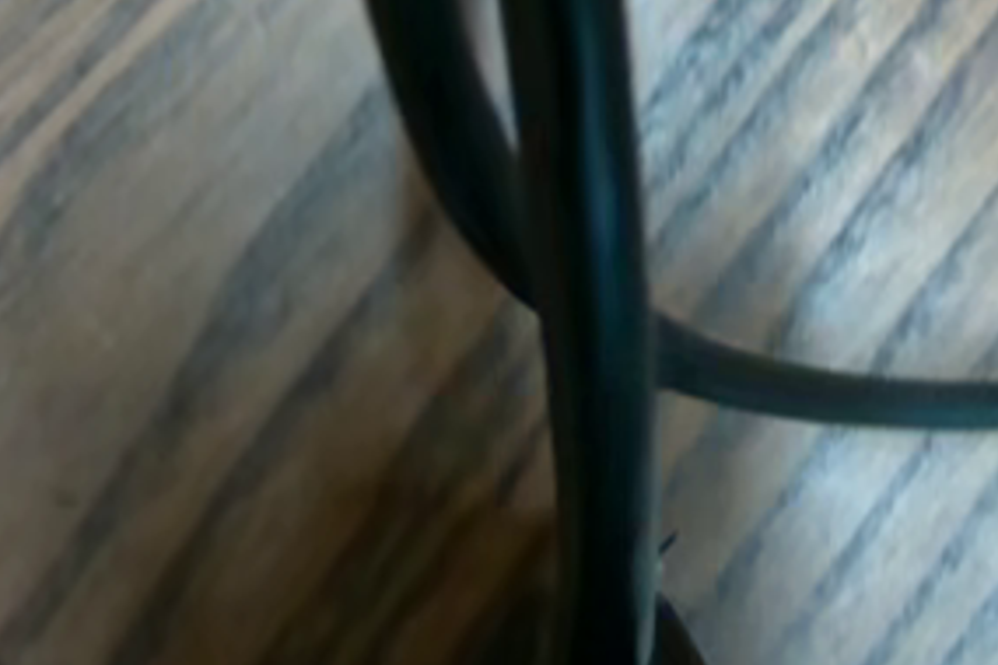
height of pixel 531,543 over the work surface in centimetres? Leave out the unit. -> 0.0
